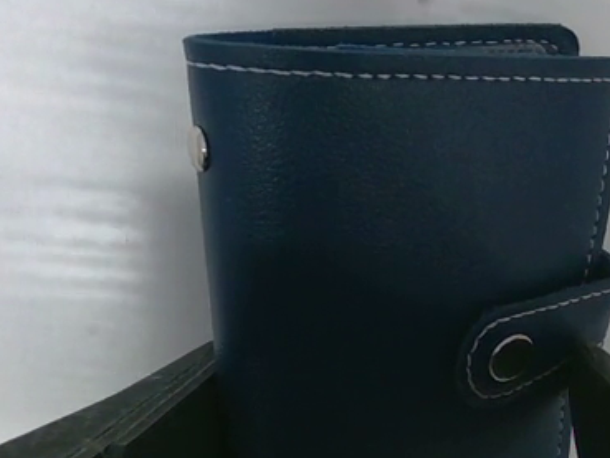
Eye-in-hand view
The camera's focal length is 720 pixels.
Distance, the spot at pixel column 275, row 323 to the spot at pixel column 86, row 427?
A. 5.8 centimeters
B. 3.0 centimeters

B.

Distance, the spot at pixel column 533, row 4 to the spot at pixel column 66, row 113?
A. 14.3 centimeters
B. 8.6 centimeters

B.

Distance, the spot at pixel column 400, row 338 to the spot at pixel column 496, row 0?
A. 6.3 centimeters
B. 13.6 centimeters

A.

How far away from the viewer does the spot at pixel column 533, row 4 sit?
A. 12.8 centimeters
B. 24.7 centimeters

A.

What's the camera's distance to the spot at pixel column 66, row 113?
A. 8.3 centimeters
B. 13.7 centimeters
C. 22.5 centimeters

B.

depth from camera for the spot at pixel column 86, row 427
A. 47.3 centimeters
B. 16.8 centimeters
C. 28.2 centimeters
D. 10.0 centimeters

D.

